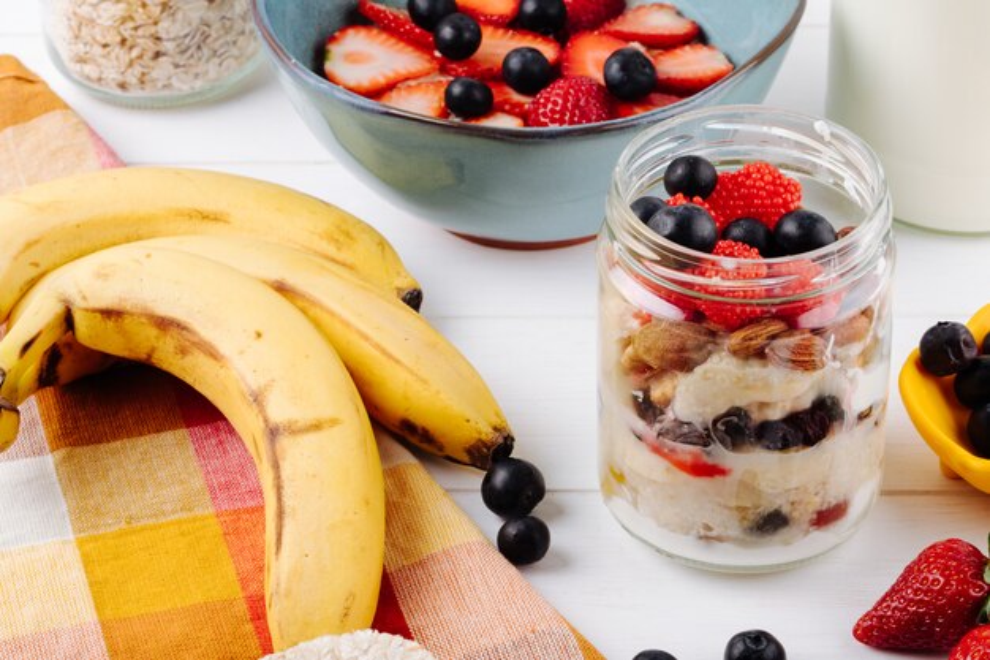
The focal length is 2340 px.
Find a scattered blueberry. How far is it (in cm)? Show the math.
Location: (685, 227)
Edges: (652, 216), (717, 236)
Size in pixels = √((717 − 652)² + (236 − 216)²) = 68 px
Physical size ≈ 1.8 cm
Depth = focal length × physical size ÷ size in pixels = 2340 × 1.8 ÷ 68 = 61.9 cm
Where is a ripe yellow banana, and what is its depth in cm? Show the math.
Location: (362, 341)
Edges: (40, 284), (510, 431)
Size in pixels = √((510 − 40)² + (431 − 284)²) = 492 px
Physical size ≈ 14.2 cm
Depth = focal length × physical size ÷ size in pixels = 2340 × 14.2 ÷ 492 = 67.5 cm
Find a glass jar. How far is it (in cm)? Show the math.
Location: (747, 353)
Edges: (731, 568), (763, 110)
Size in pixels = √((763 − 731)² + (568 − 110)²) = 459 px
Physical size ≈ 12.2 cm
Depth = focal length × physical size ÷ size in pixels = 2340 × 12.2 ÷ 459 = 62.2 cm
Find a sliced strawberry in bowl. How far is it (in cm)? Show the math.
Location: (500, 51)
Edges: (442, 67), (551, 38)
Size in pixels = √((551 − 442)² + (67 − 38)²) = 113 px
Physical size ≈ 3.8 cm
Depth = focal length × physical size ÷ size in pixels = 2340 × 3.8 ÷ 113 = 78.7 cm
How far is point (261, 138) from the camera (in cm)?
83.6
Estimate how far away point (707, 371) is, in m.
0.602
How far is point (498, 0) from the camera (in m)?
0.802
